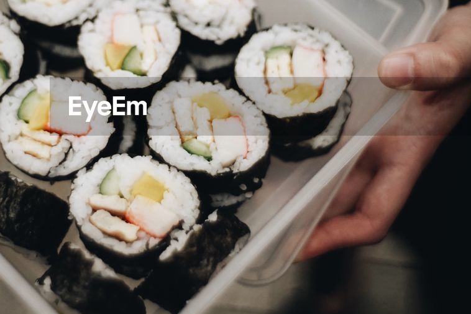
Prompt: Would you say the sushi roll @ (132, 210) is wider than 90 mm?
Response: No.

